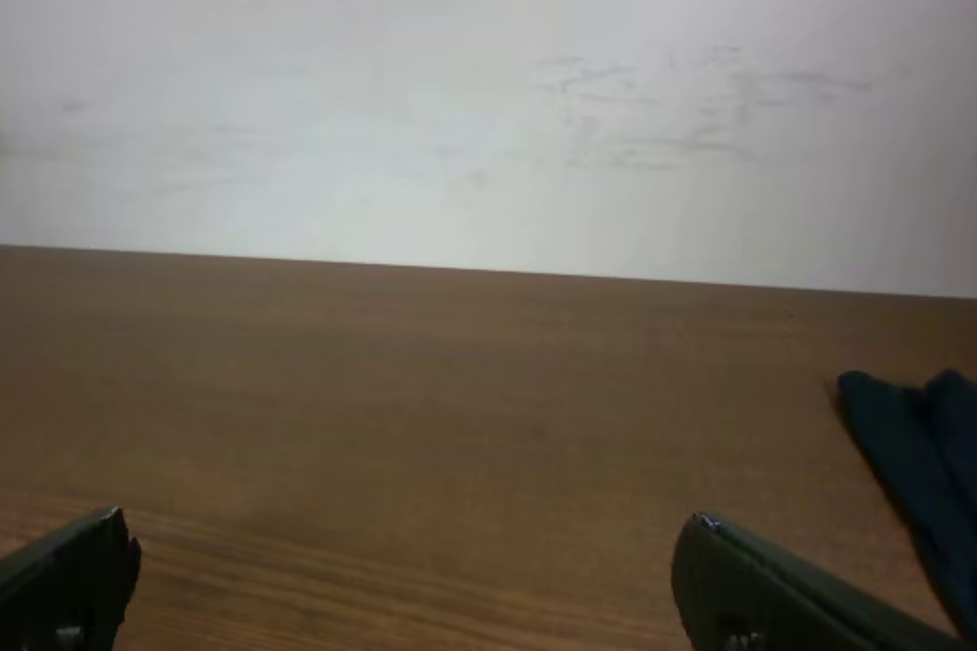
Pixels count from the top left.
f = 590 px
In the approach direction, what's the distance between the fingertips and the navy garment seen at 918,425?
(A) 14 inches (B) 20 inches (C) 10 inches (D) 7 inches
Answer: (C)
Identify whether the navy garment seen at 918,425 is left or right of the gripper in the image.
(A) left (B) right
Answer: (B)
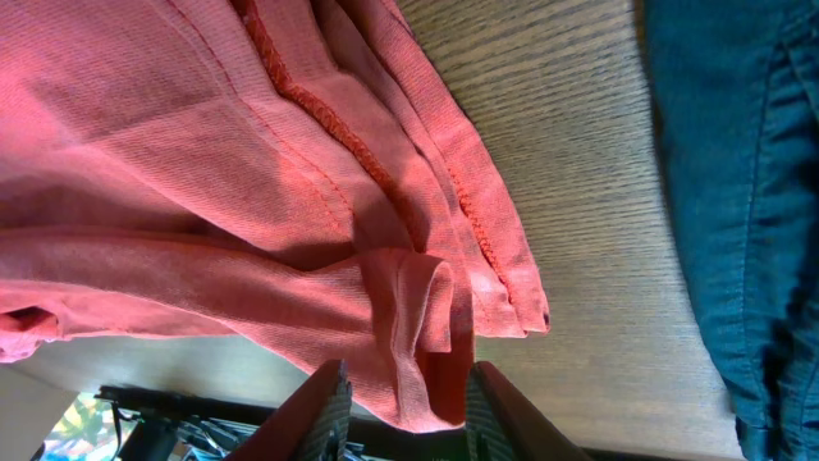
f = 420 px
Identify whether the navy garment seen at 732,46 is left or right of the gripper in the image.
(A) left (B) right
Answer: (B)
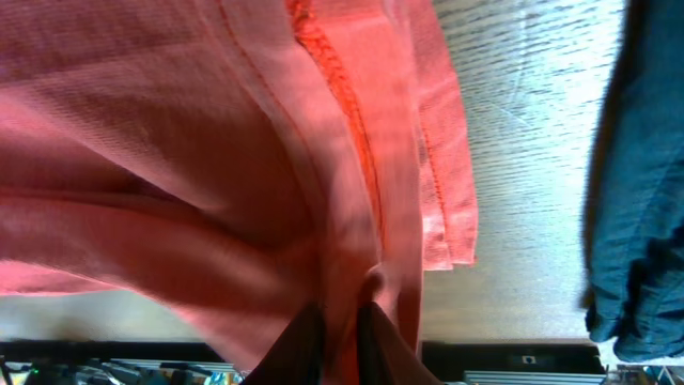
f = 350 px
Identify whether the navy garment seen at 637,244 is left or right of the gripper in the image.
(A) left (B) right
Answer: (B)
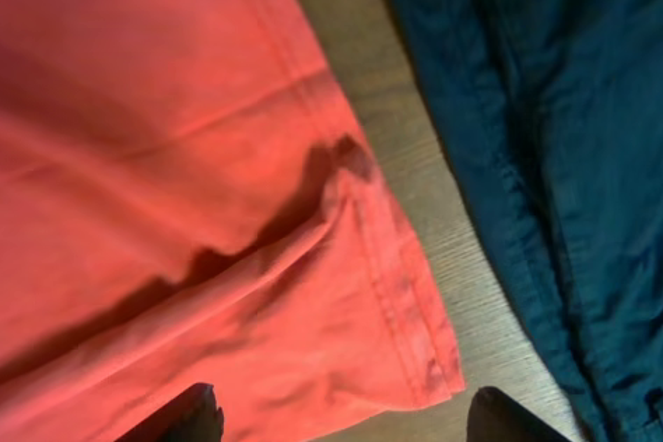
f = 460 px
Identify whether the navy garment seen at 609,97 is left or right of the gripper in the image.
(A) left (B) right
Answer: (B)
